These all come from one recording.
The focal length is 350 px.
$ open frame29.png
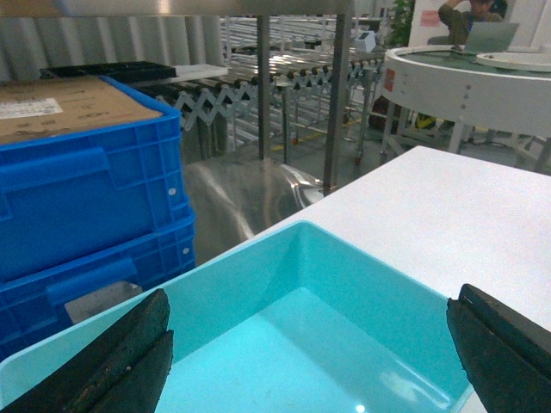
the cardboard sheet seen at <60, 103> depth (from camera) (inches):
21.7
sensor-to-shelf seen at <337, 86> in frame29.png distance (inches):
44.4
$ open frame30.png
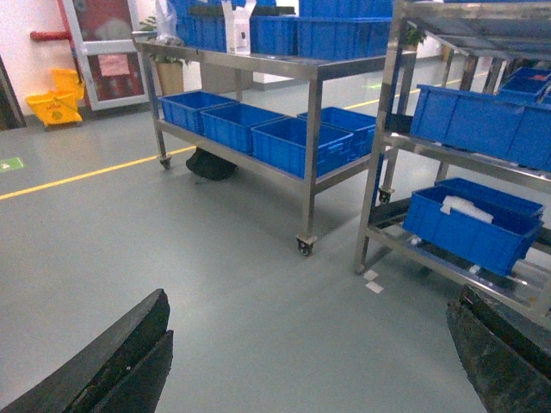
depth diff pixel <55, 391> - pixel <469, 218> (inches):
-47.4
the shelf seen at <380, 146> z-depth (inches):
51.1
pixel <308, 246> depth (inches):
66.8
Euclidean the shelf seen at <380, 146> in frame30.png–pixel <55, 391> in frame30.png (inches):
52.3
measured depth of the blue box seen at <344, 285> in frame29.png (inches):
15.8
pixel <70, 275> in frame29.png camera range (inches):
17.4
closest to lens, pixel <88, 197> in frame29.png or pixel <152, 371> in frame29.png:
pixel <152, 371> in frame29.png
